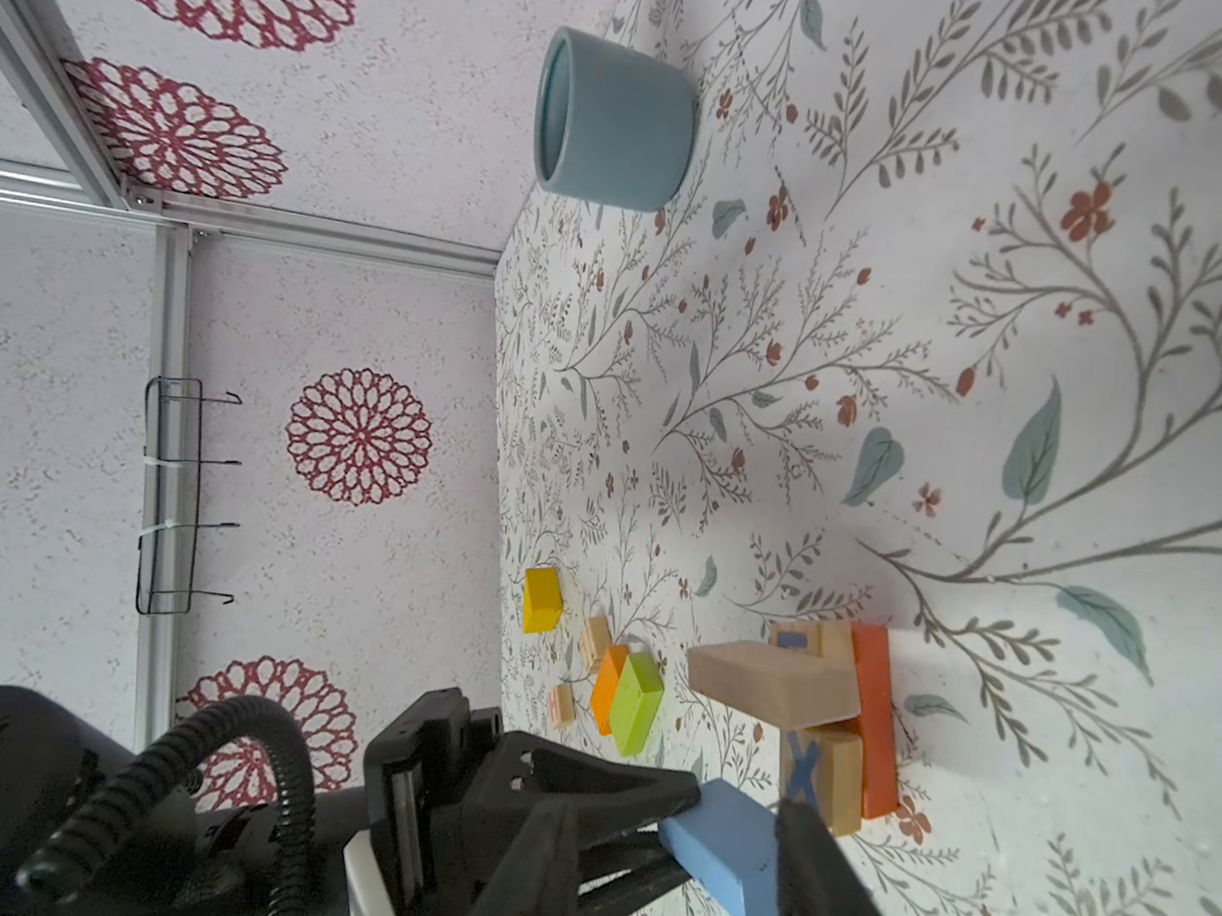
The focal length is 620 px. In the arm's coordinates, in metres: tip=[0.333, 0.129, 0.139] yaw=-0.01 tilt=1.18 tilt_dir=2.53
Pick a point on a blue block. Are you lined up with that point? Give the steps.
Blue block: pixel (721, 839)
Going straight down, the gripper lands at: (1133, 723)
Gap right in the image ≈ -0.086 m
Gap up in the image ≈ -0.046 m
Image right, in the arm's axes = (cos(yaw), sin(yaw)) = (cos(-0.01), sin(-0.01)) = (1.000, -0.010)
Image up, in the arm's axes = (-sin(yaw), cos(yaw)) = (0.010, 1.000)
Move = gap right × image right + gap up × image up = -0.086 × (1.000, -0.010) + (-0.046) × (0.010, 1.000) = (-0.086, -0.045) m
Target = tip + move = (0.333, 0.129) + (-0.086, -0.045) = (0.247, 0.084) m
Distance to move = √((-0.086)² + (-0.045)²) = 0.097 m
Lined up (within 0.02 m)? 0.097 ≥ 0.02, so no
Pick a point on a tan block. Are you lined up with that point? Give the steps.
Tan block: pixel (794, 690)
Going straight down, the gripper lands at: (1133, 723)
Gap right in the image ≈ -0.061 m
Gap up in the image ≈ 0.000 m
Image right, in the arm's axes = (cos(yaw), sin(yaw)) = (cos(-0.01), sin(-0.01)) = (1.000, -0.010)
Image up, in the arm's axes = (-sin(yaw), cos(yaw)) = (0.010, 1.000)
Move = gap right × image right + gap up × image up = -0.061 × (1.000, -0.010) + 0.000 × (0.010, 1.000) = (-0.061, 0.001) m
Target = tip + move = (0.333, 0.129) + (-0.061, 0.001) = (0.272, 0.130) m
Distance to move = √((-0.061)² + 0.001²) = 0.061 m
Lined up (within 0.02 m)? 0.061 ≥ 0.02, so no
